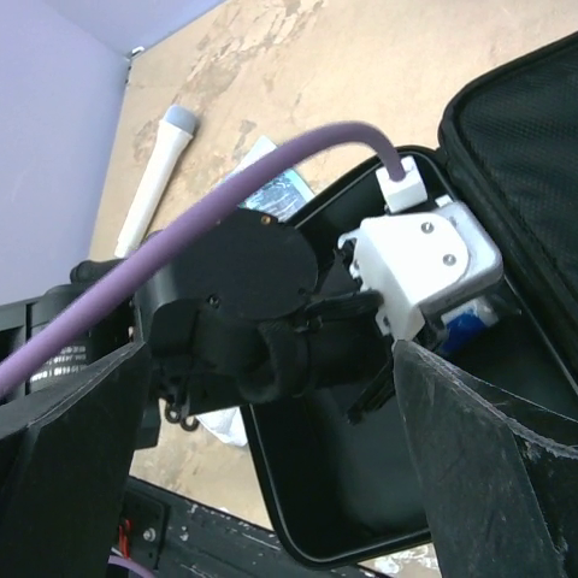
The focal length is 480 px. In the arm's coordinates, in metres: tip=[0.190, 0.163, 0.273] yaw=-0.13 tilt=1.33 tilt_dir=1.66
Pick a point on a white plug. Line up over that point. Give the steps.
White plug: pixel (406, 193)
Going straight down, the gripper lands at: (515, 421)
Gap right in the picture ~ 0.019 m (measured parallel to the ground, though from here the point appears left of the landing spot)
Gap up in the picture ~ 0.086 m
Picture right, in the arm's axes = (cos(yaw), sin(yaw)) = (cos(-0.13), sin(-0.13)) = (0.992, -0.130)
Picture up, in the arm's axes = (-sin(yaw), cos(yaw)) = (0.130, 0.992)
Move = gap right * picture right + gap up * picture up = 0.019 * (0.992, -0.130) + 0.086 * (0.130, 0.992) = (0.030, 0.083) m
New position = tip + move = (0.190, 0.163) + (0.030, 0.083) = (0.220, 0.246) m
Length of the move = sqrt(0.030**2 + 0.083**2) = 0.088 m
Lined up before moving (within 0.02 m)? 0.088 >= 0.02, so no
